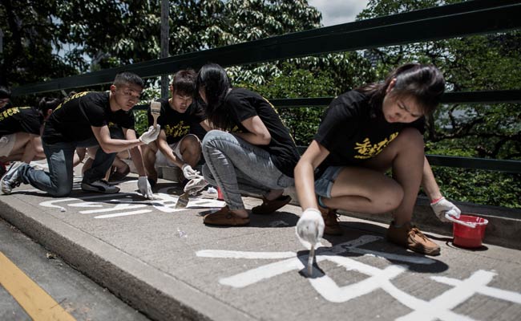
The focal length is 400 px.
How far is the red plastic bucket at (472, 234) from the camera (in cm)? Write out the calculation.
Endpoints: (452, 226), (486, 226)
Physical size ~ 19.8 cm
Size in pixels = 486 - 452 = 34 px
Distance = focal length * physical size / size in pixels = 400 * 19.8 / 34 = 232.9 cm
